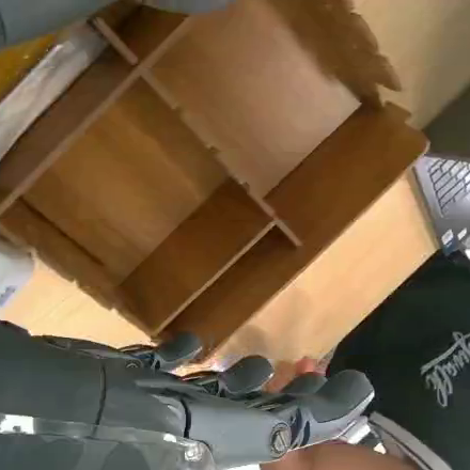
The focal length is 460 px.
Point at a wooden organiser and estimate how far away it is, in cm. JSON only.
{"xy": [182, 223], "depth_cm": 29.3}
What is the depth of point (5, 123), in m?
0.225
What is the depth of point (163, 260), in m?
0.285
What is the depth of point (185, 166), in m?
0.281
